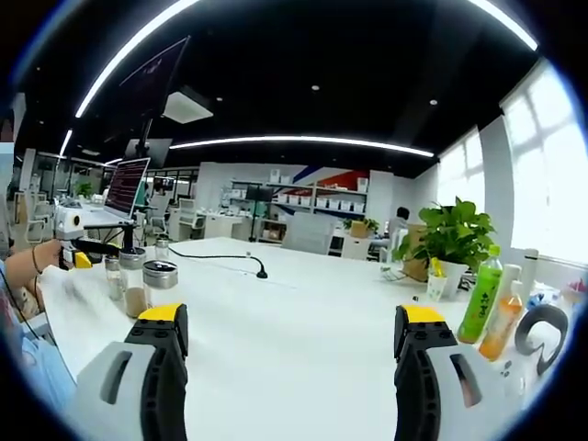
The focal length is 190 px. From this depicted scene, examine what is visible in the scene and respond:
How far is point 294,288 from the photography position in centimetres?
55.2

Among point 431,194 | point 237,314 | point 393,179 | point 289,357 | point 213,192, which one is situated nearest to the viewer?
point 289,357

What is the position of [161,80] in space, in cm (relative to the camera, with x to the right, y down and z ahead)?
(-46.7, -49.6, 43.1)

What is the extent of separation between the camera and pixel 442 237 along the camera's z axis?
0.515 metres

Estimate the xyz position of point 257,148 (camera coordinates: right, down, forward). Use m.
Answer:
(-0.969, -1.984, 5.075)

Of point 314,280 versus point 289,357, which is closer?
point 289,357

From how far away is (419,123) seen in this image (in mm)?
2467

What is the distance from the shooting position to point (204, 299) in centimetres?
37.8

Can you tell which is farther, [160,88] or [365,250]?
[365,250]

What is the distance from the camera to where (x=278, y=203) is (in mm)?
5527

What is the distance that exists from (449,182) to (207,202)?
6.190 m

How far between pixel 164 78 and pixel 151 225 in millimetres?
2439

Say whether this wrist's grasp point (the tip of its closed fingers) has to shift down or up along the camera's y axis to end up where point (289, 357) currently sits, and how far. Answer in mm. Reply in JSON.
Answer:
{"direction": "down", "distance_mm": 155}

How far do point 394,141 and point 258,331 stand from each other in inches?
162.15

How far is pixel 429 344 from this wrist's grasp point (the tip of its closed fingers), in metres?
0.087

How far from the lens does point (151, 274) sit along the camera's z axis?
7.84 inches

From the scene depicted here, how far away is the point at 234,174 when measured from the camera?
566.7 centimetres

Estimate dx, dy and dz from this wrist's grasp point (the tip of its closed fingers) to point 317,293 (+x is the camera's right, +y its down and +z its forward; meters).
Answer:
(0.060, 0.157, 0.400)

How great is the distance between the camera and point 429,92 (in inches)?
64.13

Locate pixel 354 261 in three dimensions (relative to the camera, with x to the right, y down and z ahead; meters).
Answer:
(0.346, 0.234, 1.038)

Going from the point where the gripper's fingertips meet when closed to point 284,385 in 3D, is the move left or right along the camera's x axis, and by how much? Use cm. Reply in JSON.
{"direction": "left", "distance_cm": 2.2}

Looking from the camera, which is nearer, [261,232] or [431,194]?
[431,194]

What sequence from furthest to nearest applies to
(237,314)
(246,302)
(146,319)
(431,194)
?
(431,194) → (246,302) → (237,314) → (146,319)

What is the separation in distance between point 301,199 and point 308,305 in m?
4.990

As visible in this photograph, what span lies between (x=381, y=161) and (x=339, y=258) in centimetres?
464.1

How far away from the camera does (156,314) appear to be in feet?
0.255

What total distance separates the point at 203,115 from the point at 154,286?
3.517 metres
